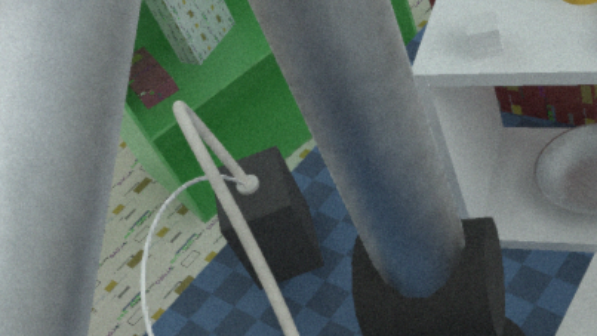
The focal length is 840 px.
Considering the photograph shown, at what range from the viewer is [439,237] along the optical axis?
659mm

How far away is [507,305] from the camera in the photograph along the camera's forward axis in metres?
0.922

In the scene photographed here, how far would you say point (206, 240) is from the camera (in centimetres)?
214.1

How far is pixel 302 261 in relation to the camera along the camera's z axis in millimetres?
1042

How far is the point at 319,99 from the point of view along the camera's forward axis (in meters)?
0.555

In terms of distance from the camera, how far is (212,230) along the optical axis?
2159 mm

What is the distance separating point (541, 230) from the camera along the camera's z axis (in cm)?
95.7

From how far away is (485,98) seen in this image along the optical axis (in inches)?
39.59

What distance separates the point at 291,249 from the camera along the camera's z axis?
102.5 cm
